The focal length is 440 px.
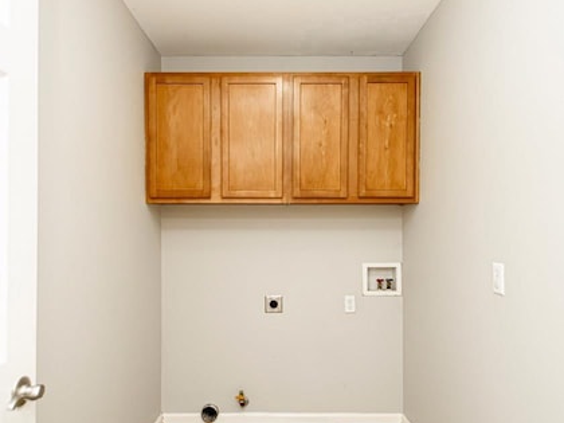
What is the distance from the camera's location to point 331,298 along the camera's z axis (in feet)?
10.1

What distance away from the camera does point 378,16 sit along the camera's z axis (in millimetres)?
2557

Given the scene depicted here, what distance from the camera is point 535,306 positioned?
57.4 inches

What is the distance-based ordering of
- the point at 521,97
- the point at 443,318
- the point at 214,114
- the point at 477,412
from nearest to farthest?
the point at 521,97, the point at 477,412, the point at 443,318, the point at 214,114

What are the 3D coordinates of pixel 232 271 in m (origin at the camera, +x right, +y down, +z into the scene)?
(-0.35, 0.43, 3.08)

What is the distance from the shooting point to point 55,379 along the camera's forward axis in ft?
5.15

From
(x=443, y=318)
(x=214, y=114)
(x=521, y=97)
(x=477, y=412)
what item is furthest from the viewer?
(x=214, y=114)

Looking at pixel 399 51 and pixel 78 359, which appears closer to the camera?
pixel 78 359

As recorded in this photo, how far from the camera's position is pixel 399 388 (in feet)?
10.0

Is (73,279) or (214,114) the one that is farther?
(214,114)

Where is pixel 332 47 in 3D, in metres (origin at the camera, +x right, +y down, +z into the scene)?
(0.33, -1.07, 2.96)

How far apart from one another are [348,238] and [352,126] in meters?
0.78

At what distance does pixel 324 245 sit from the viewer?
10.1ft

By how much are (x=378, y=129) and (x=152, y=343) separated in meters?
1.99

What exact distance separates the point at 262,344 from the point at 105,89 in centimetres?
192

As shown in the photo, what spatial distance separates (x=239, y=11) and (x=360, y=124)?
37.8 inches

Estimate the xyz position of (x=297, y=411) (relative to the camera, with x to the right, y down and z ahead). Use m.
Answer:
(0.11, 1.40, 3.02)

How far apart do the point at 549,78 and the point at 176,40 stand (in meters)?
2.18

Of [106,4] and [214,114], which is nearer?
[106,4]

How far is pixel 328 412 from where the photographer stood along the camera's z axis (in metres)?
3.02

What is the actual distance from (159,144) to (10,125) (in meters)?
1.79

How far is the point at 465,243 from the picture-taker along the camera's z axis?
2.05 m

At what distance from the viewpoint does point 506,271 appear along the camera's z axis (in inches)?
64.8
